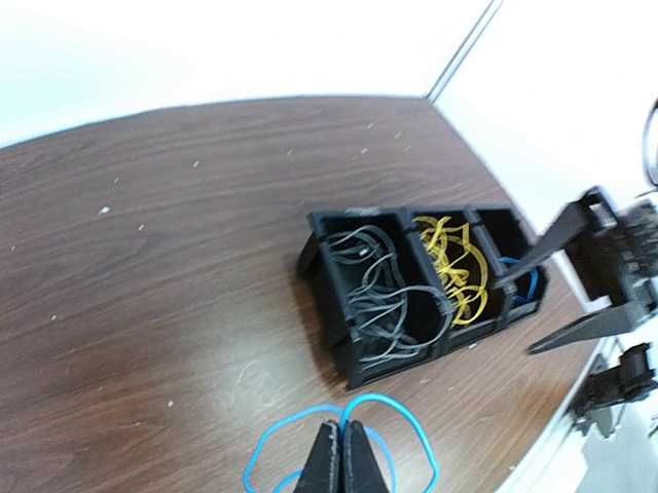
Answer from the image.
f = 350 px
**Question:** Not the pixel distance, the real one: how far is the spot at pixel column 528, row 226 from the spot at pixel column 262, row 283? Measure in inches. No need to be exact.
**Answer:** 23 inches.

**Question:** Not the pixel distance, the real one: how far is the spot at pixel column 338, row 29 from the spot at pixel column 134, row 355? Measure in inches. No need to be exact.
**Answer:** 23 inches.

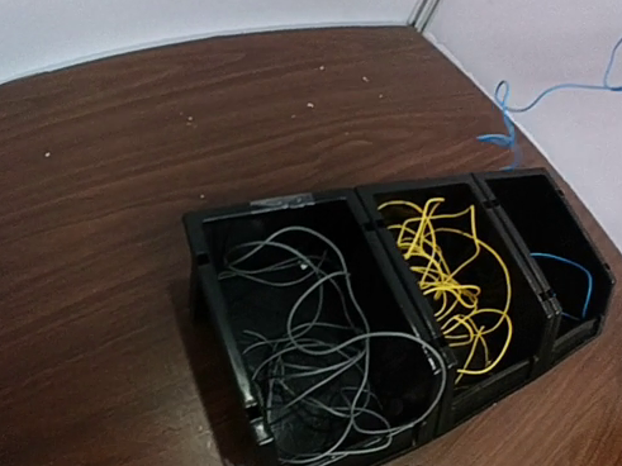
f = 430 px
**Question:** Not the pixel distance, the real one: how far is the spot at pixel column 132, row 456 from the spot at pixel column 82, row 323? Measure in inches. No need to be exact.
**Answer:** 4 inches.

**Question:** Not the pixel distance, the real one: how far is the spot at pixel column 28, row 214 from the spot at pixel column 356, row 304? Measure in inches. No need to be exact.
**Answer:** 11 inches.

